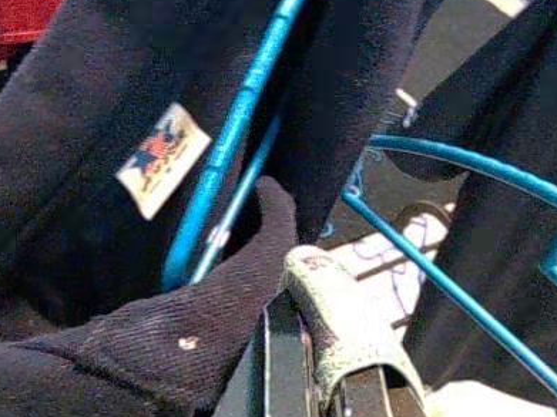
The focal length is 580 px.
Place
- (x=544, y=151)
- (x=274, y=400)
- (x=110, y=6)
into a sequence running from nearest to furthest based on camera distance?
(x=274, y=400), (x=110, y=6), (x=544, y=151)

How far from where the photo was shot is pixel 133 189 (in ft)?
0.534

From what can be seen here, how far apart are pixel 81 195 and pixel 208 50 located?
55 mm

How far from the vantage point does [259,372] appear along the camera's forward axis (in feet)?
0.252

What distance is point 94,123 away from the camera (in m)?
0.155

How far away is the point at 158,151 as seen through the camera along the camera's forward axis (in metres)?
0.160

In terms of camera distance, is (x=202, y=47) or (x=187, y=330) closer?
(x=187, y=330)

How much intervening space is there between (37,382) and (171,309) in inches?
0.95

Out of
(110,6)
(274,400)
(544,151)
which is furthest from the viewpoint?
(544,151)

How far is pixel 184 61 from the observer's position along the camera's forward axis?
0.155m

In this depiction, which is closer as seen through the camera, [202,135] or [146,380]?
[146,380]

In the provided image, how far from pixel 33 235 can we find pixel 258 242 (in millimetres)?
81

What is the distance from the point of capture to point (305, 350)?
80 mm

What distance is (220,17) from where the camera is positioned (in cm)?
15.1

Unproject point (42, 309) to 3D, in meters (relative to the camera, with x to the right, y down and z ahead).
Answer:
(-0.073, 0.031, 0.174)

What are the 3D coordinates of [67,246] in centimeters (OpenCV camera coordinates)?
(-6.3, 1.1, 16.9)

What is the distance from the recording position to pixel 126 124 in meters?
0.158

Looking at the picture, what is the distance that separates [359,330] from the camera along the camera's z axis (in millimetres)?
80

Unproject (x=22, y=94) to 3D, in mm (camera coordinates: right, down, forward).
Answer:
(-67, -30, 149)

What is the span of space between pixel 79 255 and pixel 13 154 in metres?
0.037

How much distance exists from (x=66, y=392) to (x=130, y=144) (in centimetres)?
8.7

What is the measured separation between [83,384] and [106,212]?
8.8 cm

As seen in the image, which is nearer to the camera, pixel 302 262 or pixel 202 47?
pixel 302 262
